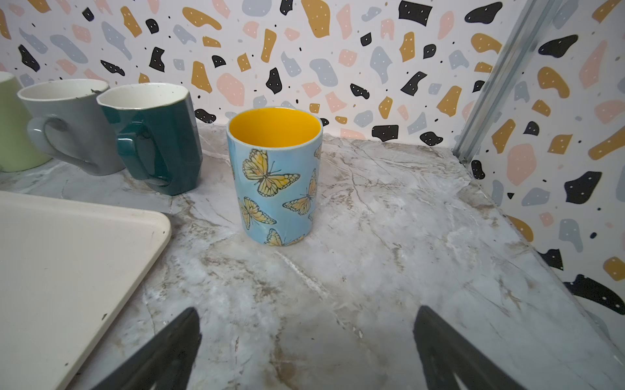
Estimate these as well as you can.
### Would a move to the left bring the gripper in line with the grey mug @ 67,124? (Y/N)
Y

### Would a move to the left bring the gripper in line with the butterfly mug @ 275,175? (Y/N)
Y

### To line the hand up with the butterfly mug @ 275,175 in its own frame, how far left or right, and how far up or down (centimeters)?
2.7 cm left / 2.1 cm up

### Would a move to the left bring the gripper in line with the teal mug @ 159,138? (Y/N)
Y

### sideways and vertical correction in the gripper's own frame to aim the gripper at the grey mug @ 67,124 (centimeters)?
28.0 cm left / 4.2 cm up

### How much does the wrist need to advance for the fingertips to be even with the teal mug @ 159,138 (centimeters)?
16.8 cm

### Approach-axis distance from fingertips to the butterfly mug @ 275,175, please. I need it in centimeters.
10.1 cm

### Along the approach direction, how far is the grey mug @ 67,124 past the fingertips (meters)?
0.195 m

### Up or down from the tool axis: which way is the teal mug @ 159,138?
up

